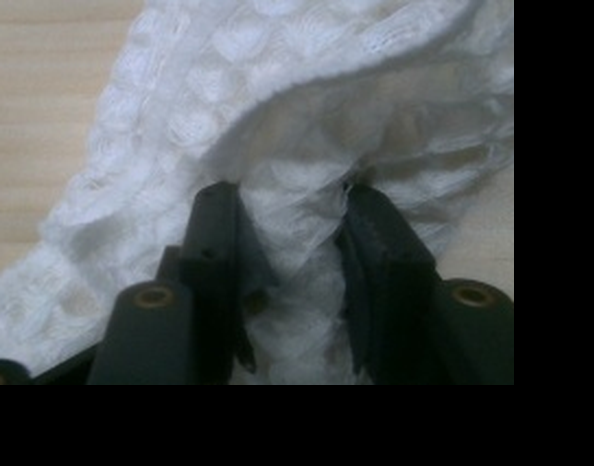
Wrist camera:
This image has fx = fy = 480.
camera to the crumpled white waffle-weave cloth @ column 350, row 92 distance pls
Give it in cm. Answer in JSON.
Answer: {"estimate_cm": 8.3}
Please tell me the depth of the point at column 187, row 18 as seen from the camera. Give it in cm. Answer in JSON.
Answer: {"estimate_cm": 9.7}
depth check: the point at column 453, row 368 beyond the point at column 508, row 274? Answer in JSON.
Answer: {"estimate": false}
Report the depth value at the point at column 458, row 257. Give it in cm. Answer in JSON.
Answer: {"estimate_cm": 10.5}
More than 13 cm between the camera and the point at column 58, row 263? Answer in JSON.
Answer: {"estimate": false}
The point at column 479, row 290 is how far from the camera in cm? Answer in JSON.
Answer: {"estimate_cm": 7.2}
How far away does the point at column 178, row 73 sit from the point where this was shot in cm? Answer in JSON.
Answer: {"estimate_cm": 9.2}
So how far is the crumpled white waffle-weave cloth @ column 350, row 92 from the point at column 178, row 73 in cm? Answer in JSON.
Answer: {"estimate_cm": 3.4}
